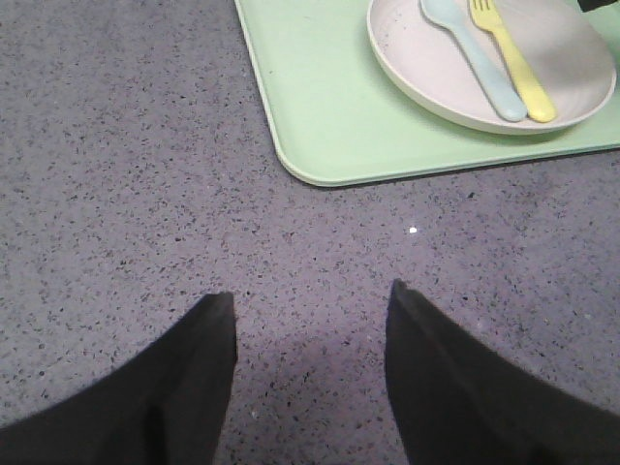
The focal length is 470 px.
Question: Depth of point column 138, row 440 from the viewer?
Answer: 66 millimetres.

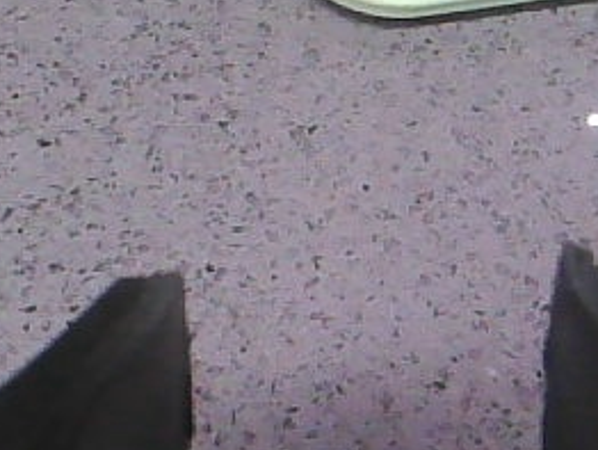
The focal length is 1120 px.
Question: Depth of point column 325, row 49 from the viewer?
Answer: 301 millimetres.

